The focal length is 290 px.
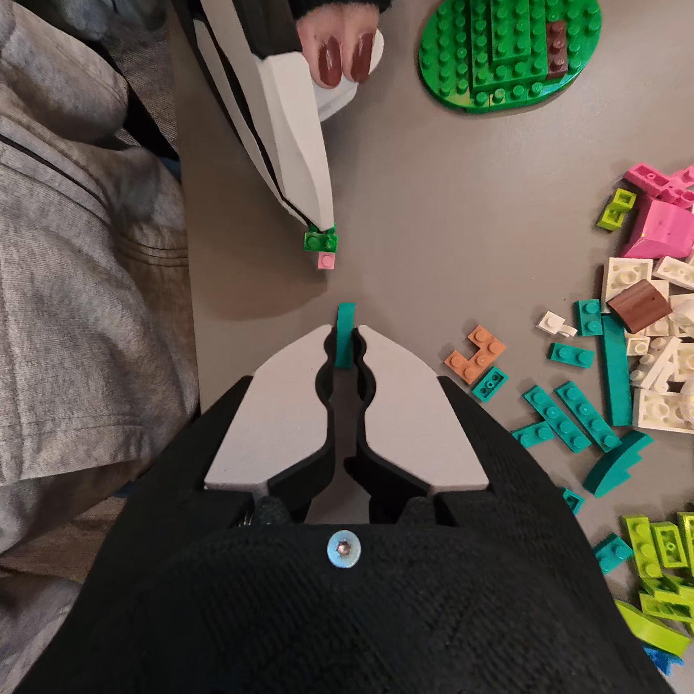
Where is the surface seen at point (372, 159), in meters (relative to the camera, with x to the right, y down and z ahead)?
(0.013, -0.098, 0.153)

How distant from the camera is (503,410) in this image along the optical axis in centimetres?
13.7

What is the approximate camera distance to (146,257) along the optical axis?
212 millimetres

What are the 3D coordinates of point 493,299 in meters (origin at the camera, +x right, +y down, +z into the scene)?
(0.070, -0.023, 0.140)

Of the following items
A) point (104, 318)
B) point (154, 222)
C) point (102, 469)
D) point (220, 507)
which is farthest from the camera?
point (154, 222)

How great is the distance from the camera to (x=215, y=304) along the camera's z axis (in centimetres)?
16.6

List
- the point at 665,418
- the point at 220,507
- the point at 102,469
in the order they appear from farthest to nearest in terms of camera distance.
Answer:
the point at 102,469, the point at 665,418, the point at 220,507

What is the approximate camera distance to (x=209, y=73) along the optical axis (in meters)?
0.129

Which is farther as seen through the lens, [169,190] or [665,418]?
[169,190]

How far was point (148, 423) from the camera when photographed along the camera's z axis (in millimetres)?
197

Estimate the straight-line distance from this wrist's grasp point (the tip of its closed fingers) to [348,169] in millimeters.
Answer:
87

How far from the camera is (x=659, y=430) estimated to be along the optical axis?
0.411ft

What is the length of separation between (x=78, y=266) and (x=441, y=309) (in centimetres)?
18.4

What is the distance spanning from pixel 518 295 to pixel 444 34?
0.135 metres

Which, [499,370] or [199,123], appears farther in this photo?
[199,123]

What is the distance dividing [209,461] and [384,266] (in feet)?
0.387

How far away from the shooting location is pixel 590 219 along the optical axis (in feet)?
0.438

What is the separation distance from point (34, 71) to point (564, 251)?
282 millimetres

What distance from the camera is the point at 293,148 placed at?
0.103 m

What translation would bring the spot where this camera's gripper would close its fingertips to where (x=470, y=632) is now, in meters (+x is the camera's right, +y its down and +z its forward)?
(0.018, 0.048, -0.103)

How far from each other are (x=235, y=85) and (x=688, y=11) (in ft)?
0.658

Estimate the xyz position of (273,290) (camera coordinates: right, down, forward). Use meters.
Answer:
(-0.040, -0.031, 0.160)

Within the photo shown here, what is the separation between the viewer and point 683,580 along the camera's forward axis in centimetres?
12.0

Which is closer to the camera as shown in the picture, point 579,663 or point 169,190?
point 579,663

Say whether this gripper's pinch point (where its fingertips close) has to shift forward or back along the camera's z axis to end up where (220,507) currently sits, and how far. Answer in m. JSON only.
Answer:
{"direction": "back", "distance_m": 0.085}

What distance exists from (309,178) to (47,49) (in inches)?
7.29

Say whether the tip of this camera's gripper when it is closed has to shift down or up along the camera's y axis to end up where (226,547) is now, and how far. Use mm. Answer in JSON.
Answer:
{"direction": "down", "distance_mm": 42}
